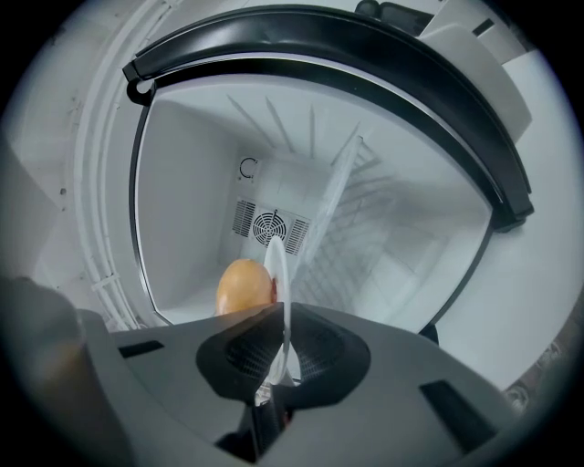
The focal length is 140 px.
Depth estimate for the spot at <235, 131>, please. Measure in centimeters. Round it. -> approximately 20 centimeters
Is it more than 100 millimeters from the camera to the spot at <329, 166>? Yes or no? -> yes
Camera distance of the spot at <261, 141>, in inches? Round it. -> approximately 9 inches
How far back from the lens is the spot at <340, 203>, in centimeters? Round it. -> approximately 29 centimeters
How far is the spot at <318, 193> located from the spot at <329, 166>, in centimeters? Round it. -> approximately 6 centimeters
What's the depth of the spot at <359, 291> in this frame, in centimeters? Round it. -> approximately 30 centimeters
